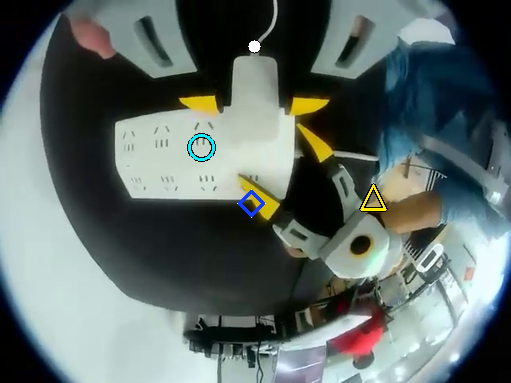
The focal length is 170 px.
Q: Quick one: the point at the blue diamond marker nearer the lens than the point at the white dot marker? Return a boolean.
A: false
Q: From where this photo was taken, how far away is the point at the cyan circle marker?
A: 6.2 inches
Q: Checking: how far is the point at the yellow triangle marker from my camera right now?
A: 44.2 inches
